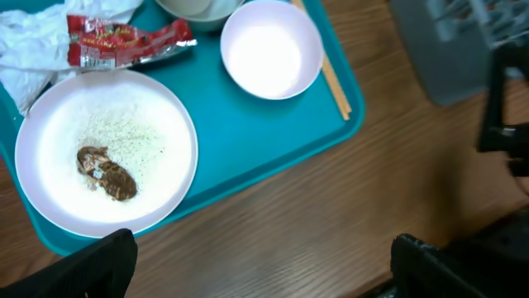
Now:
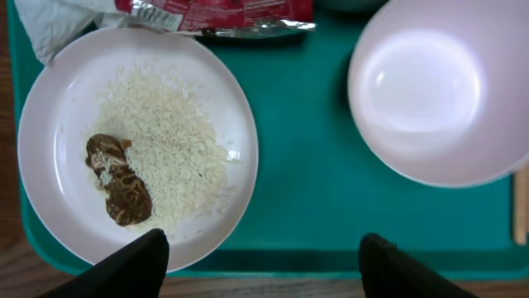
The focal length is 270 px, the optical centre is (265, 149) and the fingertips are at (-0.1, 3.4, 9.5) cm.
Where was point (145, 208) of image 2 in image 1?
[132, 185]
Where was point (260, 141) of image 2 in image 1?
[191, 119]
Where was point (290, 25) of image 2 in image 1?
[182, 45]
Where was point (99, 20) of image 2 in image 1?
[54, 78]
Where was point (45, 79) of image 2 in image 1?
[25, 128]
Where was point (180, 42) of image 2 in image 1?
[117, 75]
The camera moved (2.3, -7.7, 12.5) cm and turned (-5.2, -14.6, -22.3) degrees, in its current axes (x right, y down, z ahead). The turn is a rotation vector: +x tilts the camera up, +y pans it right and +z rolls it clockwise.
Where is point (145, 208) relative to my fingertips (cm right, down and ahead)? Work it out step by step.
Match in image 1: (132, 185)
Lens distortion: small
Without the rotation = (132, 185) rotated by (5.2, 14.6, 22.3) degrees = (209, 123)
Parallax in y = 123 - 208 = -85 px
Pixels from centre = 123 - 149 = -26 px
Depth = (focal length * move down - pixels from centre * move ahead) / parallax = (270 * (-7.7) - (-26) * 12.5) / (-85) = (-2079 - (-325)) / (-85) = -1754 / (-85) = 20.6 cm
Right of the camera = (x - centre x) * depth / focal length = (145 - 265) * 20.6 / 270 = -9.2 cm
Down from the camera = (y - centre y) * depth / focal length = (208 - 149) * 20.6 / 270 = 4.5 cm
Offset = (right, down, depth) - fingertips = (-9.2, 4.5, 20.6) - (-0.1, 3.4, 9.5) = (-9.1, 1.1, 11.1) cm
Is that point where the fingertips would close? no
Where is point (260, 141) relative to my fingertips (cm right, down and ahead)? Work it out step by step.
Match in image 1: (191, 119)
Lens distortion: small
Without the rotation = (191, 119) rotated by (5.2, 14.6, 22.3) degrees = (281, 83)
Parallax in y = 83 - 141 = -58 px
Pixels from centre = 83 - 149 = -66 px
Depth = (focal length * move down - pixels from centre * move ahead) / parallax = (270 * (-7.7) - (-66) * 12.5) / (-58) = (-2079 - (-825)) / (-58) = -1254 / (-58) = 21.6 cm
Right of the camera = (x - centre x) * depth / focal length = (260 - 265) * 21.6 / 270 = -0.4 cm
Down from the camera = (y - centre y) * depth / focal length = (141 - 149) * 21.6 / 270 = -0.6 cm
Offset = (right, down, depth) - fingertips = (-0.4, -0.6, 21.6) - (-0.1, 3.4, 9.5) = (-0.3, -4.0, 12.1) cm
Is that point where the fingertips would close? no
